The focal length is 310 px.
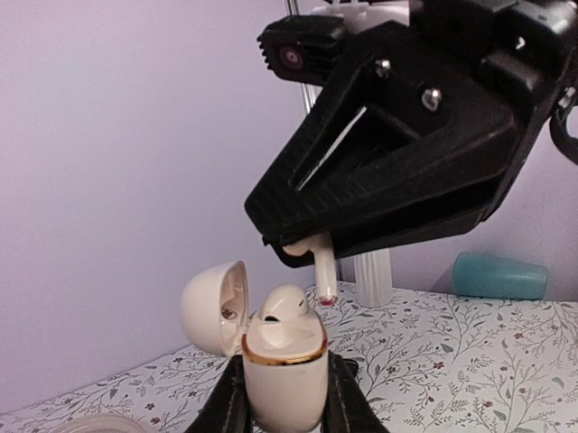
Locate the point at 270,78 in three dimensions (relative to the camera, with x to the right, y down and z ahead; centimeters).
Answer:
(-4.2, -35.9, 77.7)

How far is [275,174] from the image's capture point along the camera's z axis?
9.0 centimetres

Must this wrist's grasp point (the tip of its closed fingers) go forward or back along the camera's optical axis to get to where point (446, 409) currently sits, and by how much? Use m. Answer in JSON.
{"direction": "forward", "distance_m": 0.208}

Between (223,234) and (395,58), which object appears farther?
(223,234)

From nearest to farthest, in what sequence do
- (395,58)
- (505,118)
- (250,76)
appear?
(505,118) → (395,58) → (250,76)

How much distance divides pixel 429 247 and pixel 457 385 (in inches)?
16.31

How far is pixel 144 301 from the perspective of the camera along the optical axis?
0.541 meters

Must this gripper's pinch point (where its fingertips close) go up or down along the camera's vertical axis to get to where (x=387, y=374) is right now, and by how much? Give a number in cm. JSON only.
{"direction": "down", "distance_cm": 19.7}

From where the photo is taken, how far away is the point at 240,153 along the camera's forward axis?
708mm

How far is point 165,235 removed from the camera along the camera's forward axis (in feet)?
1.902

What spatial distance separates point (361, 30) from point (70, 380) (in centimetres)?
66.0

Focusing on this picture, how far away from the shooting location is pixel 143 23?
0.525 m

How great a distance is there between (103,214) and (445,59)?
1.855 ft

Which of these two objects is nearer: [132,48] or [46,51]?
[46,51]

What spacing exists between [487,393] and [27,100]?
2.789ft

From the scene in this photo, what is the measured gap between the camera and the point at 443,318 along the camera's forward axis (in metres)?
0.527

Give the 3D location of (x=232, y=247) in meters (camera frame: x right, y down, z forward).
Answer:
(-0.121, 0.080, 0.688)

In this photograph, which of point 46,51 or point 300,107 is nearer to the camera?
point 46,51

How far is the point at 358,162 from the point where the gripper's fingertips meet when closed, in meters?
0.080

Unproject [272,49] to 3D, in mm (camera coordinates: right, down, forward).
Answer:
(-7, -88, 150)

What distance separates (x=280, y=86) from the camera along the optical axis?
2.629 feet

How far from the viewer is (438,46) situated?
81 mm

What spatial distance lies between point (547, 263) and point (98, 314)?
36.00 inches

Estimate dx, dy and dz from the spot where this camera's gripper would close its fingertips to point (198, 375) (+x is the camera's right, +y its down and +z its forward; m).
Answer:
(-0.156, 0.237, 0.384)

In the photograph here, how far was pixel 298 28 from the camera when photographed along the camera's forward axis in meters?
0.134

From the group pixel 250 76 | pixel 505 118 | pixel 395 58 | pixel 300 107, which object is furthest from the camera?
pixel 300 107
